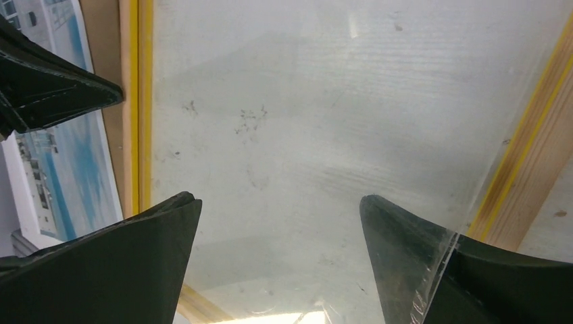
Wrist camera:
I'm trying to figure out if the point at (410, 274) or the point at (252, 190) is closer to the camera. Which? -> The point at (410, 274)
I'm trying to figure out if the point at (201, 192) or the point at (545, 255) is closer to the camera. Which? -> The point at (545, 255)
I'm trying to figure out if the point at (136, 298) or the point at (166, 240) is closer to the camera. Which? -> The point at (136, 298)
